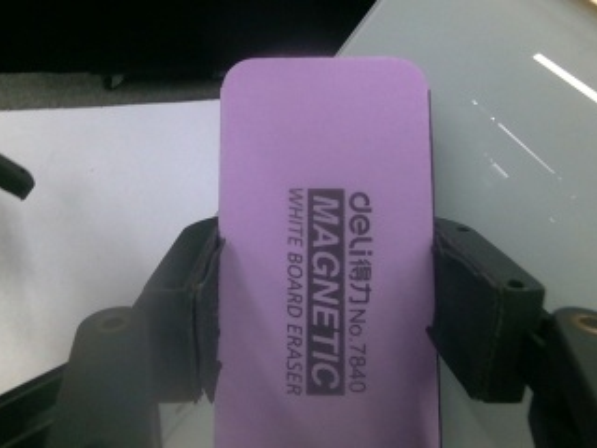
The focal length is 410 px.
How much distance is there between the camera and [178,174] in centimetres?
39.7

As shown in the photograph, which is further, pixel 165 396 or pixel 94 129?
pixel 94 129

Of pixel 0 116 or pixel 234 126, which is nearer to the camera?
pixel 234 126

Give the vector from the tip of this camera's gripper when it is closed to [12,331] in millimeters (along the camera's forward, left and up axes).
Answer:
(154, 199, -66)

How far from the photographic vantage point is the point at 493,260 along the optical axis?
0.256 feet

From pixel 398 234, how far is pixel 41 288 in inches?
11.53

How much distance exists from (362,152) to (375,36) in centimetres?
6.6

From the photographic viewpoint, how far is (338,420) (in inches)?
3.46

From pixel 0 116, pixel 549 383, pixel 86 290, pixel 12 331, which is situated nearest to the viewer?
pixel 549 383

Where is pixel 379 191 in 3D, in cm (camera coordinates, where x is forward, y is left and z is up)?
(9.0, -1.8, 0.7)

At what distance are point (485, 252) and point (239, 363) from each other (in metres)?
0.057

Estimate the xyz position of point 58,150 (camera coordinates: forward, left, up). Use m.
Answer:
(0.371, 0.224, 0.069)

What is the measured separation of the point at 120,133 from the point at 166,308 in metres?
0.388

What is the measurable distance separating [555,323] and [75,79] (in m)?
1.631

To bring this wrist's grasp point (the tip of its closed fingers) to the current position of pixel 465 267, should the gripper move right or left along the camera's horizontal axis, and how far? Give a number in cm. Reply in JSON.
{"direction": "right", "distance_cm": 2.6}

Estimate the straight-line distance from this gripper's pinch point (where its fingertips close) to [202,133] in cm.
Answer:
36.5

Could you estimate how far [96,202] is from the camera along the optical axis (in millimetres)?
348

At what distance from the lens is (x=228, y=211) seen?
0.092m

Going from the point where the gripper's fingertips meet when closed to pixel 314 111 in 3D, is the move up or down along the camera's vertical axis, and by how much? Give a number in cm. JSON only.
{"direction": "up", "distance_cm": 3.2}

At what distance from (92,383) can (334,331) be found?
50 millimetres

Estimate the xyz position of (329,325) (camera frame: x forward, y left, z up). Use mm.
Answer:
(89, -7, -22)

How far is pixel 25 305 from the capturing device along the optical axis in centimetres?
27.9

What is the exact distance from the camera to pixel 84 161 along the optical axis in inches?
14.63

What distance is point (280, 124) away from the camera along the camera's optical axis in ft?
0.301

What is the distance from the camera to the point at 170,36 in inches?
53.06

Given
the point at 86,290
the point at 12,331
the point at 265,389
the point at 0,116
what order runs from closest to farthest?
the point at 265,389 → the point at 12,331 → the point at 86,290 → the point at 0,116

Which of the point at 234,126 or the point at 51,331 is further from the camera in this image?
the point at 51,331
